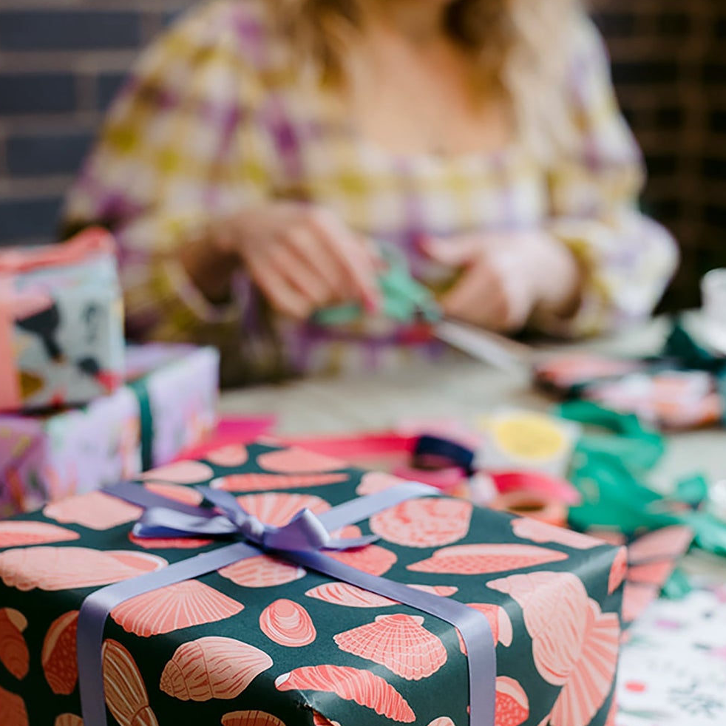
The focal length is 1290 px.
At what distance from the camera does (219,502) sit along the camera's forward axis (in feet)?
2.26

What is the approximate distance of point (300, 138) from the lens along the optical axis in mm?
1708

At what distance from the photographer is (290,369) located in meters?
1.66

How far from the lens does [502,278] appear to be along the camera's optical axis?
1.49 meters

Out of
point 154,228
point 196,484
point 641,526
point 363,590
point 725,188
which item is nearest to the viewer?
point 363,590

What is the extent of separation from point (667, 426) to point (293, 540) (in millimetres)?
639

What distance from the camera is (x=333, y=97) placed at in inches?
67.1

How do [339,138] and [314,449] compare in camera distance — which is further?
[339,138]

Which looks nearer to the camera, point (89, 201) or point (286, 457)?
point (286, 457)

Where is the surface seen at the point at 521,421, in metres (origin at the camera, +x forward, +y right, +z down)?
(1.15, 0.14, 0.05)

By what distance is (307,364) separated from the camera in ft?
5.52

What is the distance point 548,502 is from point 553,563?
13.6 inches

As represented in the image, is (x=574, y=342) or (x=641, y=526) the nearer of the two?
(x=641, y=526)

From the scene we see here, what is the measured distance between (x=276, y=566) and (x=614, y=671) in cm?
18

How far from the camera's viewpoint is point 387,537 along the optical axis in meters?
0.67

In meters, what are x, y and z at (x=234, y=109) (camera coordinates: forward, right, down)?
(1.69, -0.17, -0.33)

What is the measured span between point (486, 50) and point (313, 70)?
10.0 inches

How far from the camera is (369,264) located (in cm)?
139

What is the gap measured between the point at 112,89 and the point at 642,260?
3.54ft

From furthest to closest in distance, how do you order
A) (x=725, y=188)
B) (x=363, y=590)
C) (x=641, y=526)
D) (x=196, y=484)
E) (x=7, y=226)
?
1. (x=725, y=188)
2. (x=7, y=226)
3. (x=641, y=526)
4. (x=196, y=484)
5. (x=363, y=590)

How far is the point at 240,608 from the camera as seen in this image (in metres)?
0.59

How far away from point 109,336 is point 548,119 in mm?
1044

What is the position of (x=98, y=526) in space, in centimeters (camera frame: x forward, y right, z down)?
(69, -14, 9)
